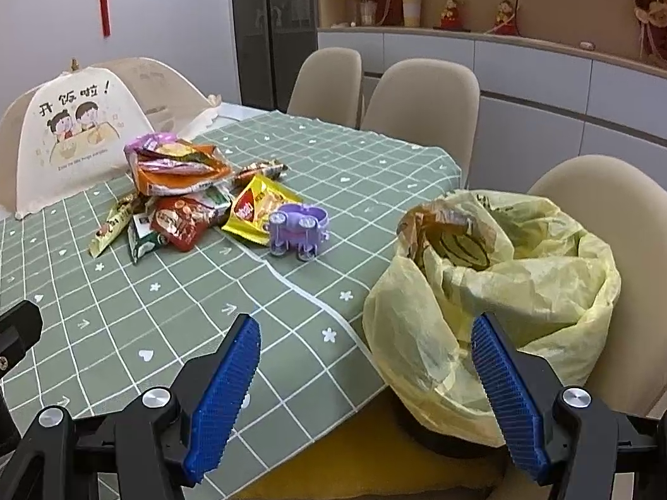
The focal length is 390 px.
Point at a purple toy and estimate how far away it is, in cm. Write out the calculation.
Location: (295, 226)
Opposite edges: (269, 232), (328, 232)
Size in the image = 328 − 269 = 59 px
True size ≈ 6.8 cm
Distance = focal length × true size ÷ size in the image = 390 × 6.8 ÷ 59 = 44.9 cm
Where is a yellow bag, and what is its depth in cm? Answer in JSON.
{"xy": [548, 283], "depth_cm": 28.2}
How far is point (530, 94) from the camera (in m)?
1.141
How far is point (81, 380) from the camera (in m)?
0.271
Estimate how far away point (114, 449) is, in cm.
6.2
